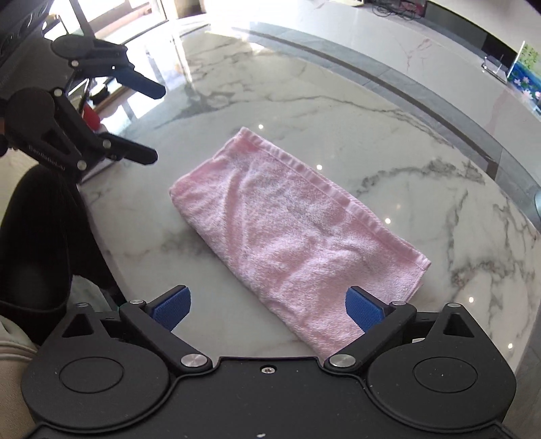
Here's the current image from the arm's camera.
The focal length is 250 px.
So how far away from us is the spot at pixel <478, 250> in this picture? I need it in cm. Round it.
Close to 31 centimeters.
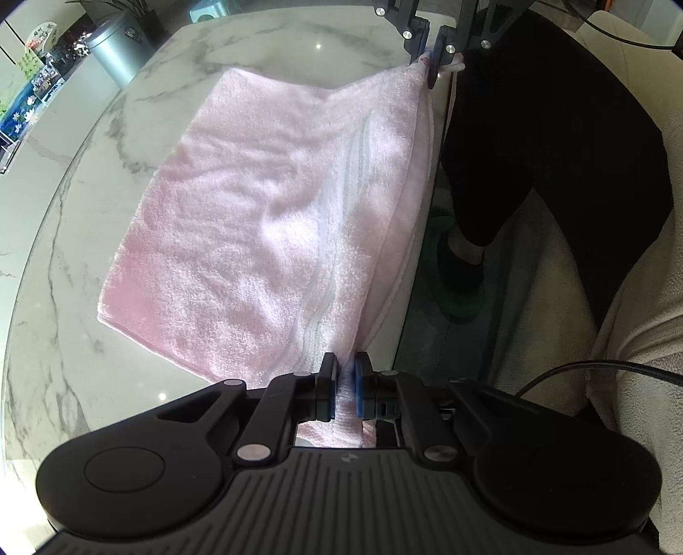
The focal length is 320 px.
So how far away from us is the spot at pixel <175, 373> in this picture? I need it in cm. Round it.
Close to 24 centimeters.
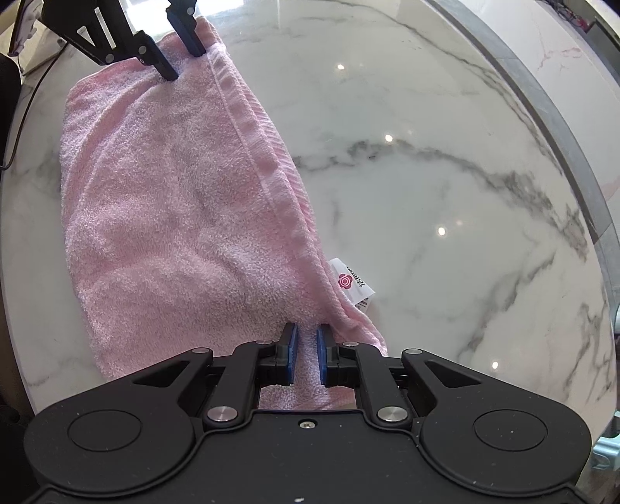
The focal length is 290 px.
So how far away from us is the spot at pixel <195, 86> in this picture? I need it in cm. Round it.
Close to 16 centimeters.
